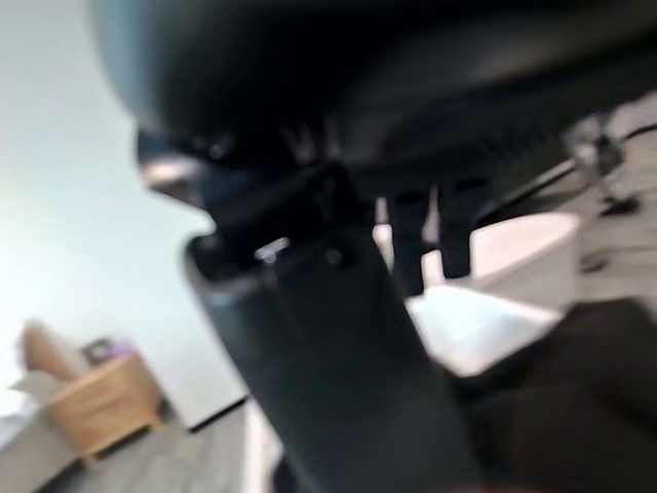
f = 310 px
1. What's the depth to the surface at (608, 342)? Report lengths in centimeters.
8.1
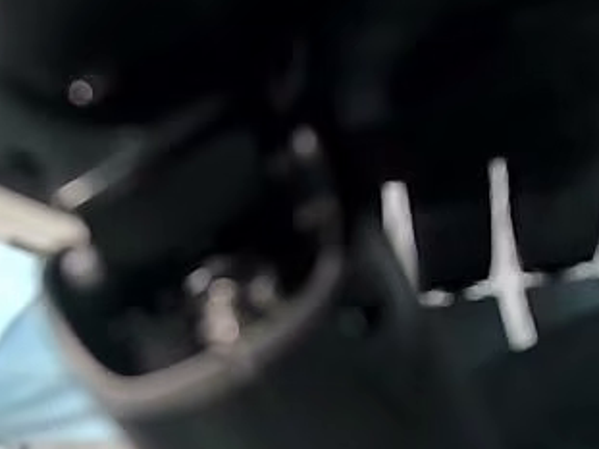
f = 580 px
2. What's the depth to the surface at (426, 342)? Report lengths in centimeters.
6.8
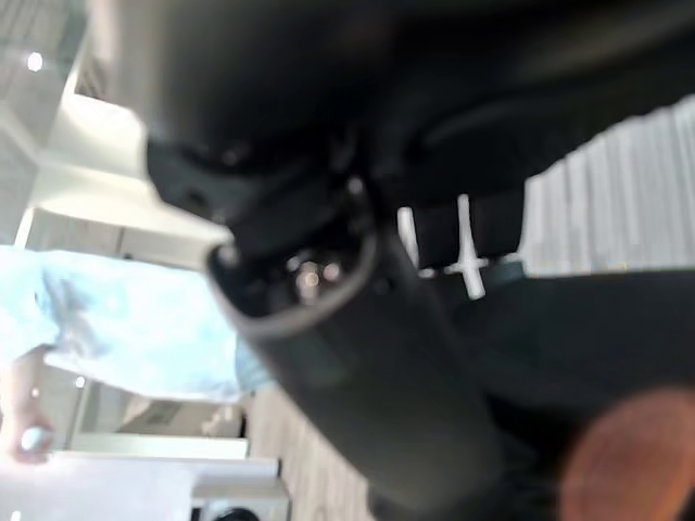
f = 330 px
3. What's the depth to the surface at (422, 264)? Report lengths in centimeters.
12.2
